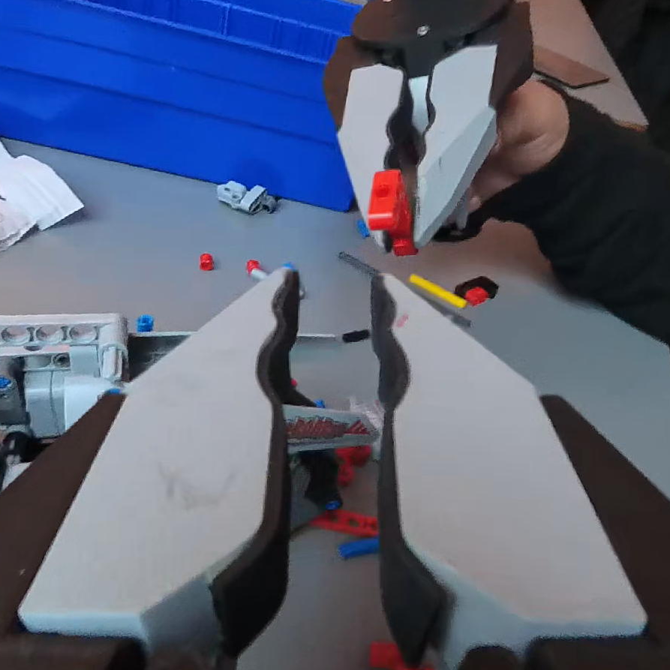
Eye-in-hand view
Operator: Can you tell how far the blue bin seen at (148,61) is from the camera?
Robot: 374mm.
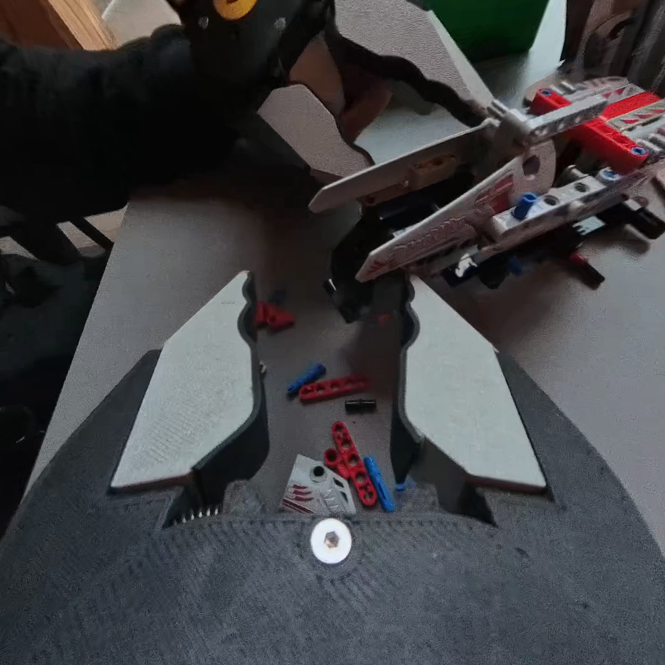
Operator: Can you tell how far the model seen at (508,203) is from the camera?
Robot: 127mm.
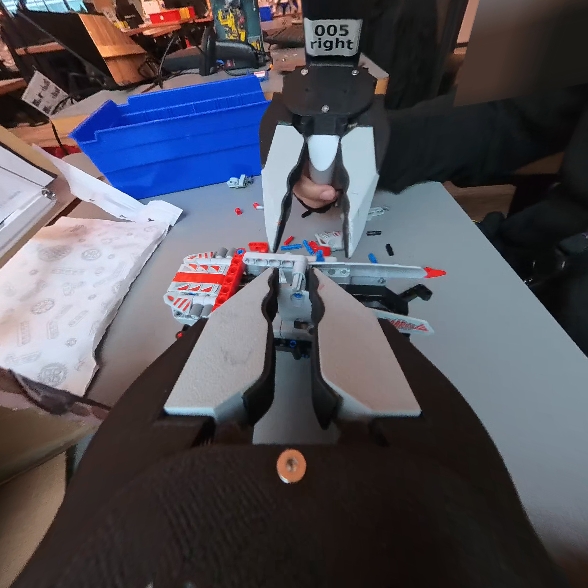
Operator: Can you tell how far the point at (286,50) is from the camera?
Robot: 863mm.
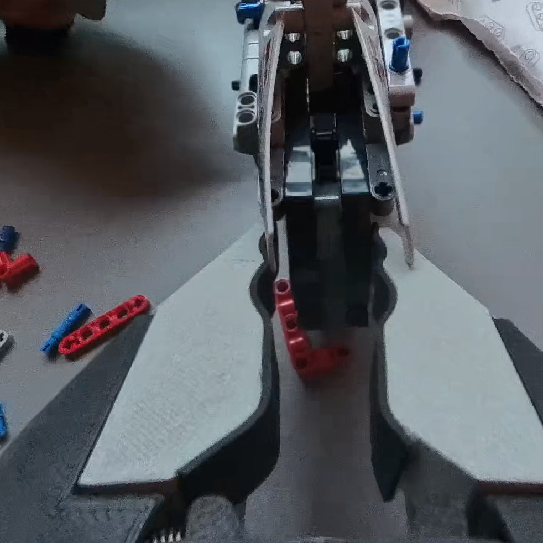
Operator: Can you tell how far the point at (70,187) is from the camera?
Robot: 235mm.
